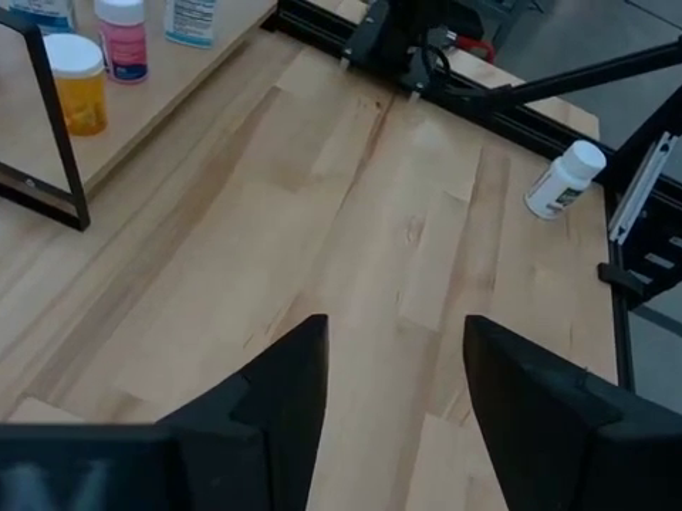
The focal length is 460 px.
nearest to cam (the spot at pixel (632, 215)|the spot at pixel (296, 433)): The spot at pixel (296, 433).
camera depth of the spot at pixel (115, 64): 42.3 centimeters.
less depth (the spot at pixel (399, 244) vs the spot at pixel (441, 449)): The spot at pixel (441, 449).
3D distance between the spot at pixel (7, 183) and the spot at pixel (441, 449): 41.1 centimeters.
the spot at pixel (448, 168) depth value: 57.8 centimeters.
